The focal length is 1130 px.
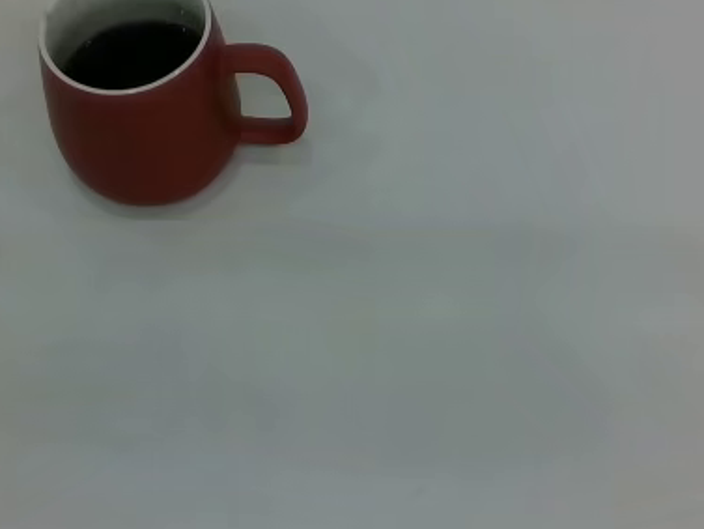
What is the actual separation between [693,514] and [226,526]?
0.197 meters

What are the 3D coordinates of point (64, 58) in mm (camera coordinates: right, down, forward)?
(-134, -96, 526)

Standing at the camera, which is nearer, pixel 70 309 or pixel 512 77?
pixel 70 309

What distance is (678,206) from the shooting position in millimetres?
577

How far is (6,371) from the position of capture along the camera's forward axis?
0.514 metres

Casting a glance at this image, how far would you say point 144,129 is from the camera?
511 millimetres

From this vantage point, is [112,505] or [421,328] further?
[421,328]

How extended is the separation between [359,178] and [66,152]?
0.147 m

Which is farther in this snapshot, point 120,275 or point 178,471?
point 120,275

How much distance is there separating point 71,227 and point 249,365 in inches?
4.65

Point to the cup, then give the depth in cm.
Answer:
(146, 90), 49.1 cm

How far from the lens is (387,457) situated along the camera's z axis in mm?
501

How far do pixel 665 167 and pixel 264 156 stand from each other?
0.200 m

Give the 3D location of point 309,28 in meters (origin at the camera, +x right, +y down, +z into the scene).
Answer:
(-0.024, -0.129, 0.629)

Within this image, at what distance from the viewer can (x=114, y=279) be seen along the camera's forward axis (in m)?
0.543

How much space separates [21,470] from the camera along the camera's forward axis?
0.490 m

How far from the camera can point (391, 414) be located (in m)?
0.512

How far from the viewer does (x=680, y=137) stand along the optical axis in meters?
0.599
